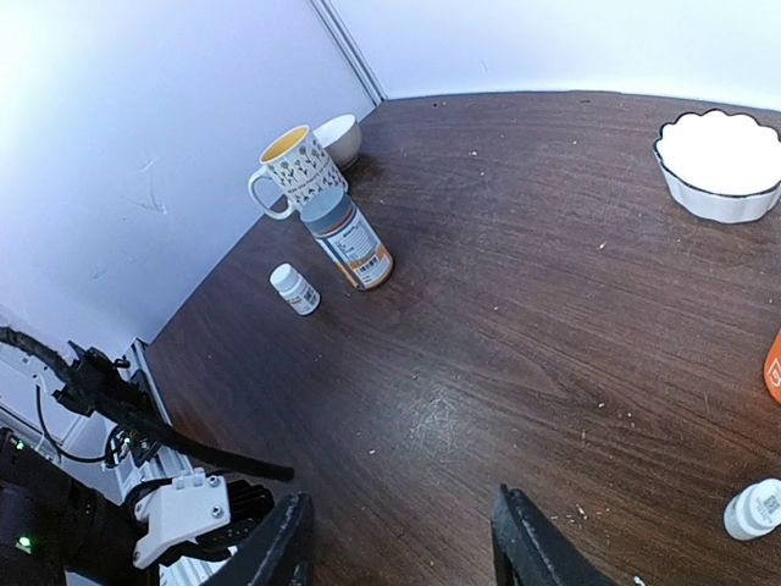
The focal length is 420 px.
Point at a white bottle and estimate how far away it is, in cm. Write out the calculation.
Position in the image: (294, 287)
Opposite edges: (275, 270), (315, 309)
Size in pixels = sqrt((315 - 275)^2 + (309 - 270)^2) = 56 px
Real size: about 6.5 cm
Distance = focal length * real size / size in pixels = 420 * 6.5 / 56 = 48.8 cm
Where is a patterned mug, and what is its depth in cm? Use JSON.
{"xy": [297, 161], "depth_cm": 53.8}
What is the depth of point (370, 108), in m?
0.89
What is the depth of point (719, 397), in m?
0.21
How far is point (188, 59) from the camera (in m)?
0.60
